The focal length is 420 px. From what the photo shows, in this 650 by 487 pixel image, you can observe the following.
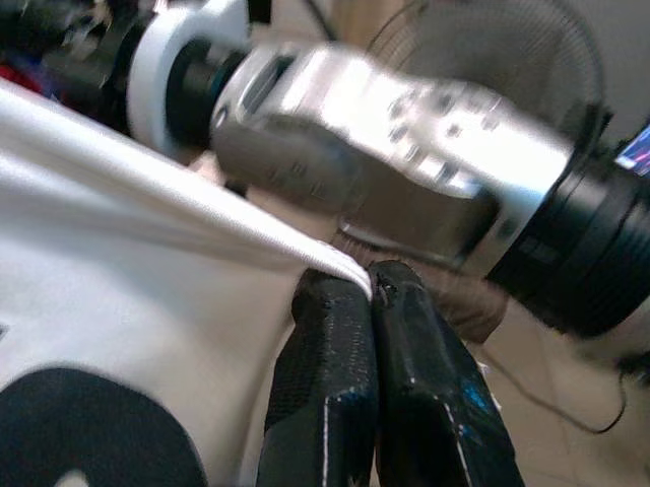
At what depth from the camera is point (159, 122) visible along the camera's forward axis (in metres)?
0.153

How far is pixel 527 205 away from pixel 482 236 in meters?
0.018

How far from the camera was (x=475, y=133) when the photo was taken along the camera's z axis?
12.5 cm

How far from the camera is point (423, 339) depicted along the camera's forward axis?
0.210ft

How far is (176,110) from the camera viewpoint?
0.153 metres

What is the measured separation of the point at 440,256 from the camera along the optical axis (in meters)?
0.147

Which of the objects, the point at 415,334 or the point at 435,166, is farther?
the point at 435,166

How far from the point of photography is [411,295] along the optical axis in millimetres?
74

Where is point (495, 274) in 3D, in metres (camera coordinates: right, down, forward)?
(0.059, 0.011, 0.145)

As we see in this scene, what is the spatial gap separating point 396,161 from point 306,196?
0.035m

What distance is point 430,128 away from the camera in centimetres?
12.5

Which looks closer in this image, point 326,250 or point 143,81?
point 326,250

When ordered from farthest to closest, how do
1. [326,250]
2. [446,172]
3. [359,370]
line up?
[446,172]
[326,250]
[359,370]

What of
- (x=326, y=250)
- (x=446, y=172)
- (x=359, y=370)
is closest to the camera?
(x=359, y=370)

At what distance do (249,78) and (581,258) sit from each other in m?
0.124

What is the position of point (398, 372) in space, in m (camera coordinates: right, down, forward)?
(0.010, 0.019, 0.060)

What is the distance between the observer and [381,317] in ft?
0.233

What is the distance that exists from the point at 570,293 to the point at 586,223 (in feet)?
0.083

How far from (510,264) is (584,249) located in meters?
0.022

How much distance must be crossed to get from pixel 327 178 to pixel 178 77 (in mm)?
68

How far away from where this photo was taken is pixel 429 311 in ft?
0.232

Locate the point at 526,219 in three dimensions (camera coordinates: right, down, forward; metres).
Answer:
(0.061, -0.007, 0.127)
